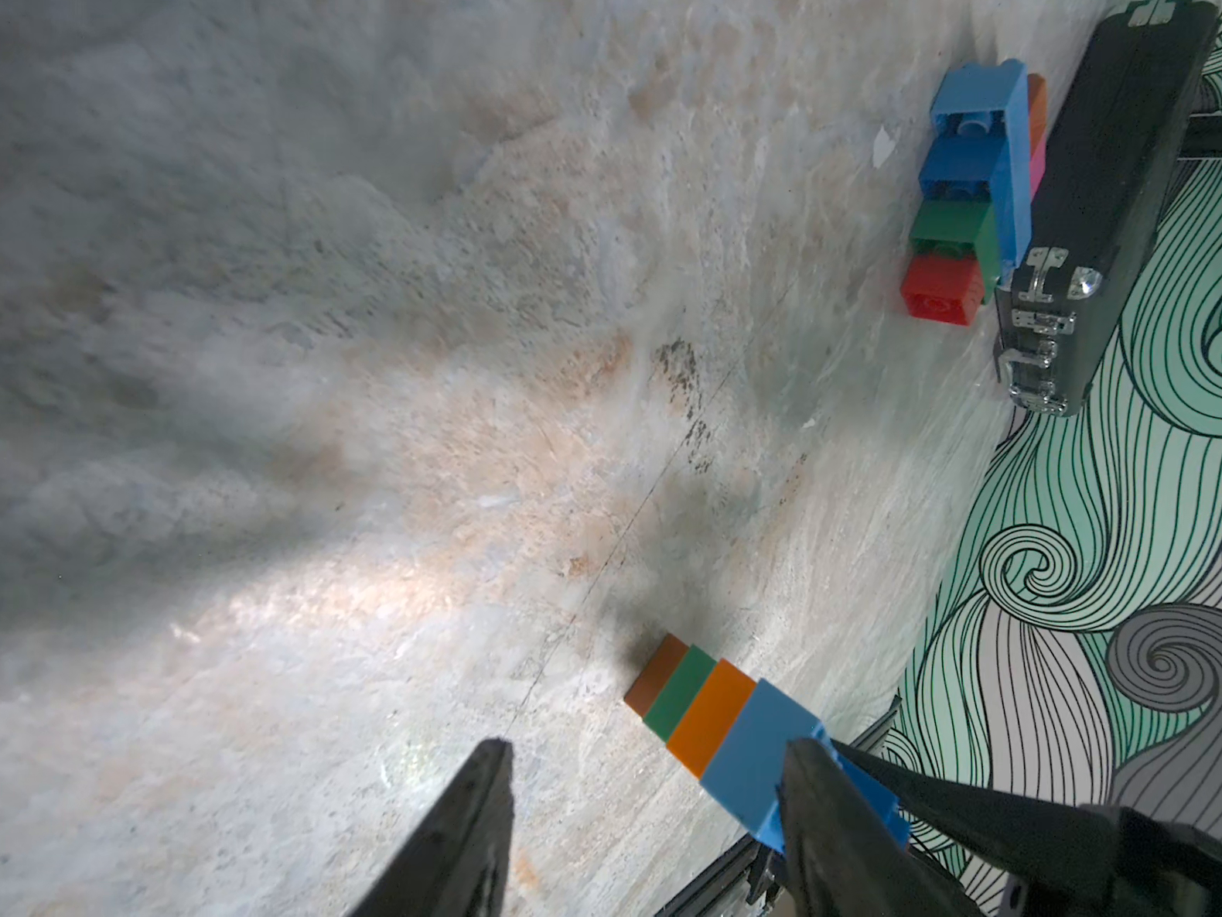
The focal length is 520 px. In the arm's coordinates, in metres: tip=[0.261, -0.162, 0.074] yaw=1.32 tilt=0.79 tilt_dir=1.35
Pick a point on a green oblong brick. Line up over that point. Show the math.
Green oblong brick: pixel (690, 673)
Where the gripper would land: (468, 585)
Offset right in the picture: about 0.068 m
Offset up in the picture: about -0.064 m
Picture right, in the arm's axes = (cos(yaw), sin(yaw)) = (cos(1.32), sin(1.32)) = (0.248, 0.969)
Picture up, in the arm's axes = (-sin(yaw), cos(yaw)) = (-0.969, 0.248)
Move = offset right * picture right + offset up * picture up = 0.068 * (0.248, 0.969) + (-0.064) * (-0.969, 0.248) = (0.079, 0.050) m
Goal = tip + move = (0.261, -0.162) + (0.079, 0.050) = (0.340, -0.112) m
Distance to move = sqrt(0.079^2 + 0.050^2) = 0.093 m
Lined up already (within 0.02 m)? 0.093 >= 0.02, so no
